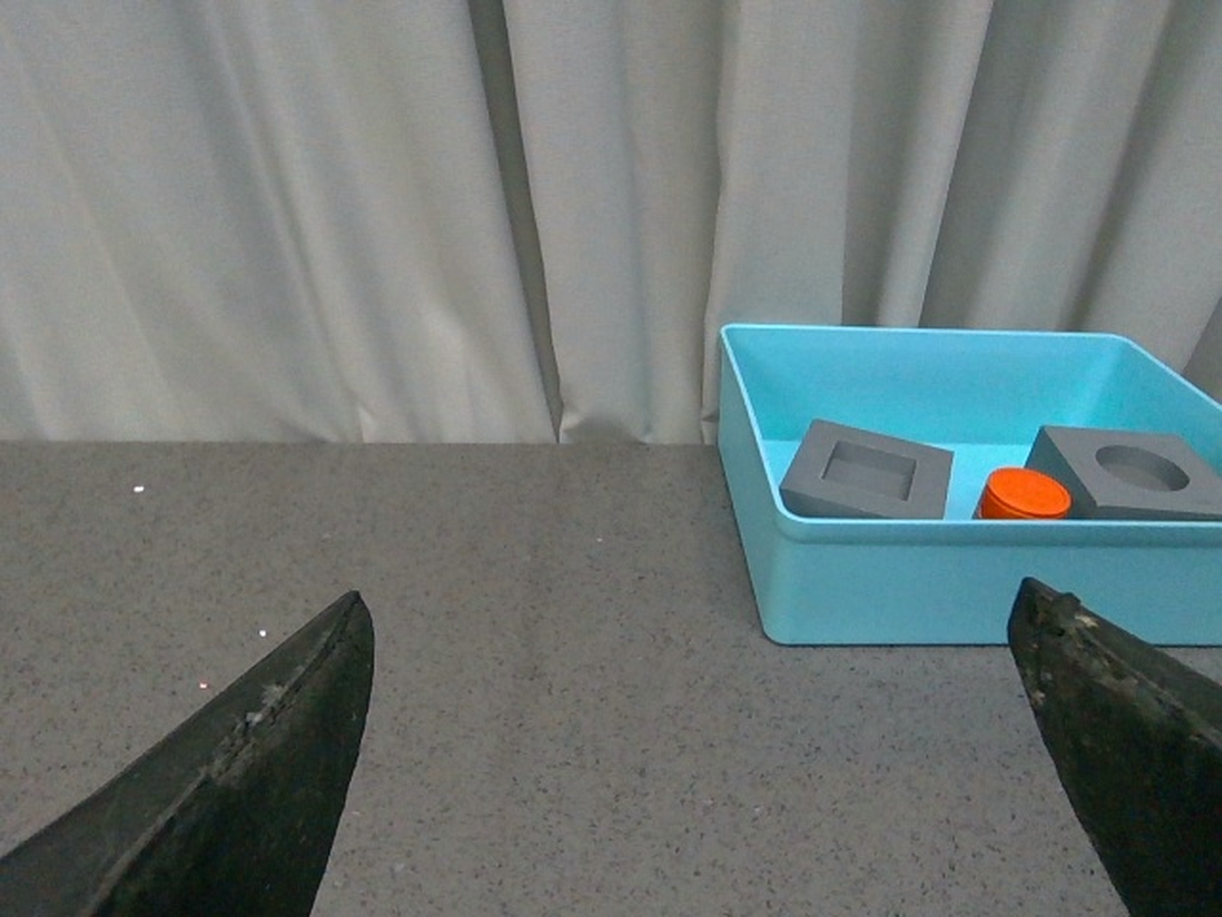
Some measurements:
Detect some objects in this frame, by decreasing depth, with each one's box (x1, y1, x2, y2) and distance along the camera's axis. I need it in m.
1. gray curtain: [0, 0, 1222, 441]; 0.527 m
2. gray block round hole: [1096, 445, 1190, 493]; 0.488 m
3. gray block square recess: [781, 420, 953, 520]; 0.470 m
4. gray block square recess: [1025, 426, 1222, 522]; 0.462 m
5. orange cylinder: [976, 468, 1071, 520]; 0.454 m
6. blue plastic bin: [718, 325, 1222, 646]; 0.386 m

